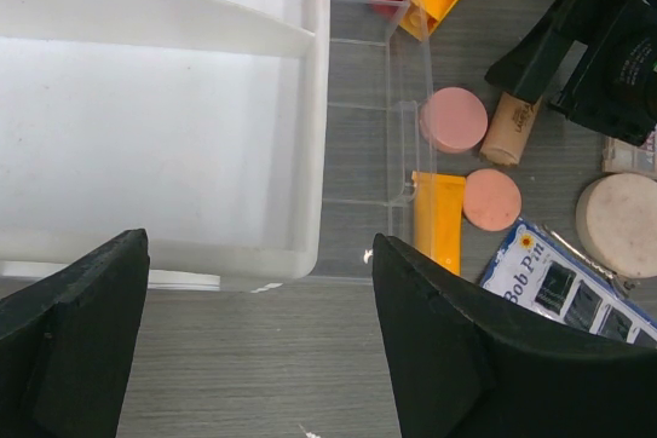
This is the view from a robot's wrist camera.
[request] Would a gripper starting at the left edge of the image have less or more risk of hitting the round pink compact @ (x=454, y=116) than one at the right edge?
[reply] less
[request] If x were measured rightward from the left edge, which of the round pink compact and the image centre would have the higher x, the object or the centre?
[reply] the object
